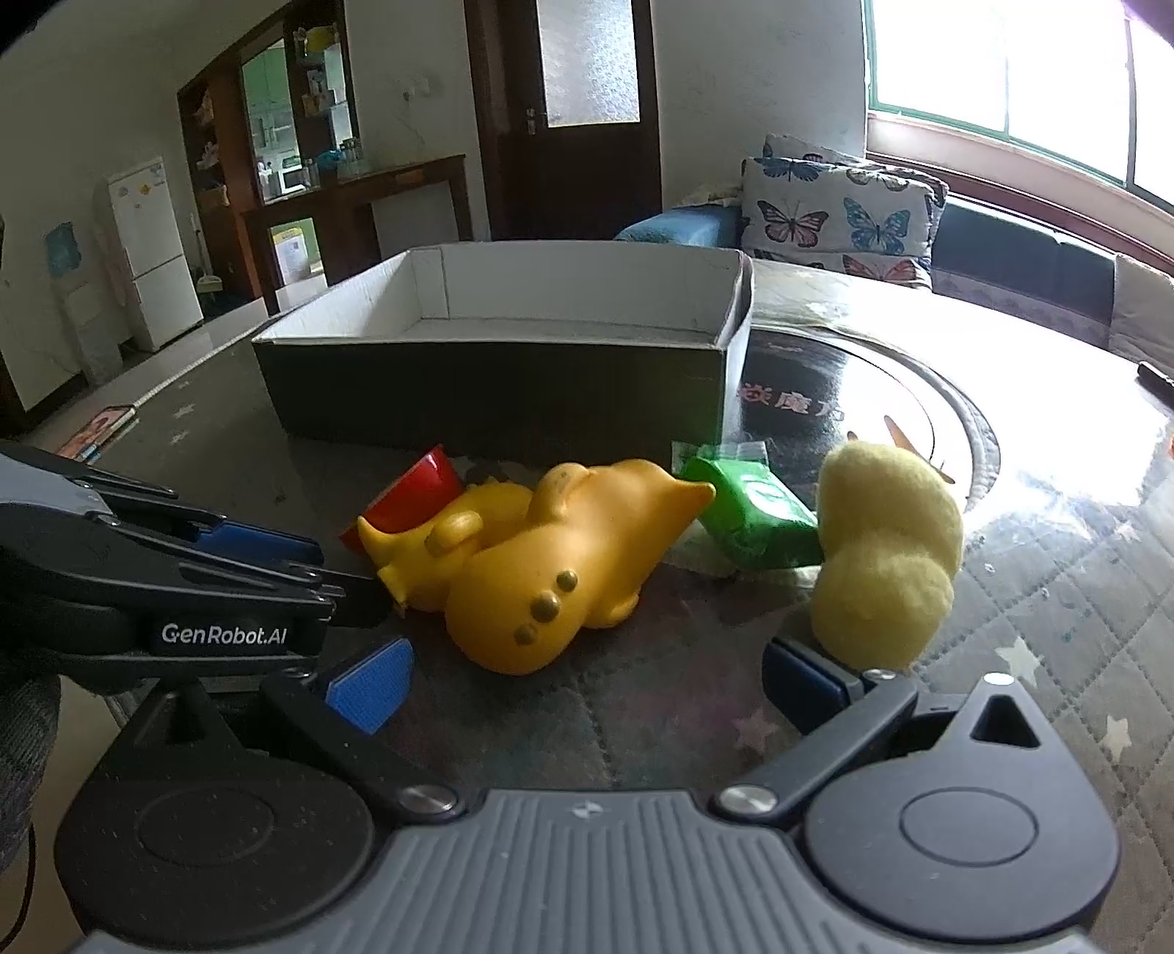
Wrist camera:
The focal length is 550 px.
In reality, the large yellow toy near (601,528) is five centimetres wide.
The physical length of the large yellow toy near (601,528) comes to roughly eight centimetres.
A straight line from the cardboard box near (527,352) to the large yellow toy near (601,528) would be eleven centimetres long.
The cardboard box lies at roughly twenty-three centimetres from the camera.
